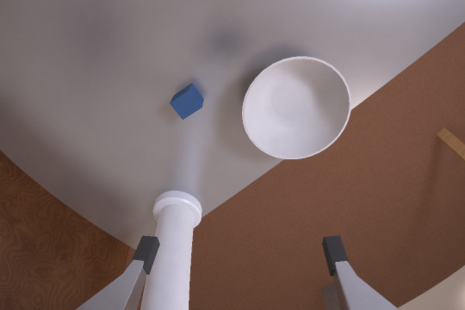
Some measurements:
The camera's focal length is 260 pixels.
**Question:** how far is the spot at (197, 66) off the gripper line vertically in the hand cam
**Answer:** 5.9 centimetres up

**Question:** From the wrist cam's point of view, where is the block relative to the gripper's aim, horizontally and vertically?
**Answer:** 7.7 centimetres left, 1.9 centimetres up

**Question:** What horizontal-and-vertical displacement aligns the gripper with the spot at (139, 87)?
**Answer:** 15.0 centimetres left, 3.7 centimetres up

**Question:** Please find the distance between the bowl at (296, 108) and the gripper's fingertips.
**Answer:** 26.5 centimetres

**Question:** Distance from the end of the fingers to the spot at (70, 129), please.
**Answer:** 36.9 centimetres

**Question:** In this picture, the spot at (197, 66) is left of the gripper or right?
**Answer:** left

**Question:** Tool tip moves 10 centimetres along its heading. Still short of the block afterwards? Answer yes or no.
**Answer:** yes

